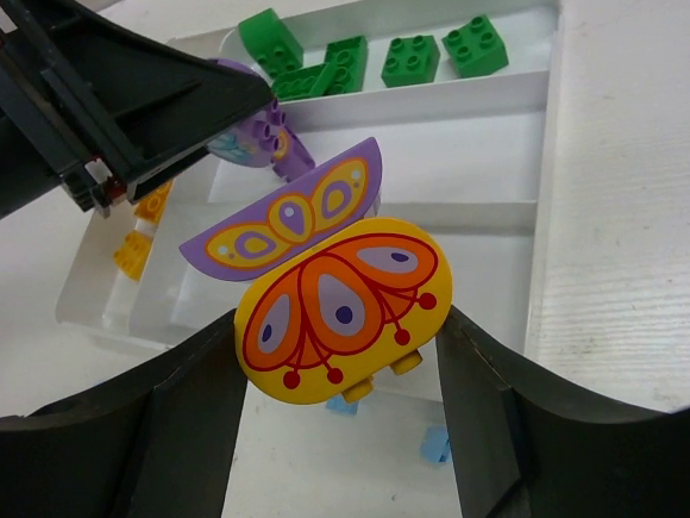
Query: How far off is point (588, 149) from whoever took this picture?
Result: 25.8 centimetres, roughly.
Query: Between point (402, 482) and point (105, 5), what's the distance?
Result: Around 70.2 centimetres.
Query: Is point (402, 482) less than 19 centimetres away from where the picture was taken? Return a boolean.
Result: false
